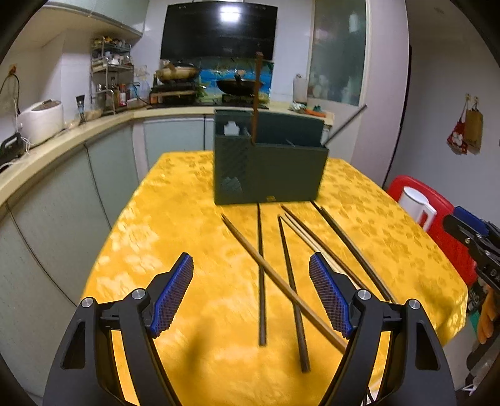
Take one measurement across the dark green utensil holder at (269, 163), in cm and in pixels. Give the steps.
Real span ≈ 16.5 cm
Opposite edges: (270, 112), (270, 202)
Apparent span = 202 − 112 = 90 px
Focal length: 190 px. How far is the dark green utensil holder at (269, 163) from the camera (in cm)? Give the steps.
Depth = focal length × real span ÷ apparent span = 190 × 16.5 ÷ 90 = 34.8 cm
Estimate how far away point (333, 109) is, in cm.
100.3
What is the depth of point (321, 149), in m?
0.33
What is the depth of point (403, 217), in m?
0.37
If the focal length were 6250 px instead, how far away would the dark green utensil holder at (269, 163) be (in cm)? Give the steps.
Depth = focal length × real span ÷ apparent span = 6250 × 16.5 ÷ 90 = 1145.8 cm
